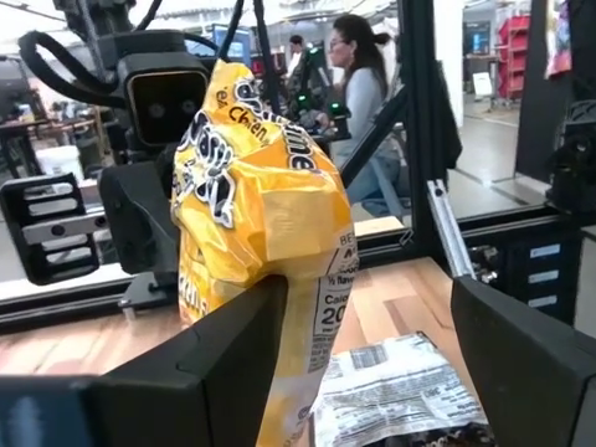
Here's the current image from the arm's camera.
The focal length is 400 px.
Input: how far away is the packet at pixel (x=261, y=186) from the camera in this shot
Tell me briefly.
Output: Somewhere near 10.2 centimeters.
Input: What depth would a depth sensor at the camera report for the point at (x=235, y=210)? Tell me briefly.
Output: I'd say 10.4 centimeters.
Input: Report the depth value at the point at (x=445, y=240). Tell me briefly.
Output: 49.9 centimeters from the camera.
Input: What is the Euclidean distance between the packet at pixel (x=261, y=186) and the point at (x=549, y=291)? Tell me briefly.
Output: 62.2 centimeters
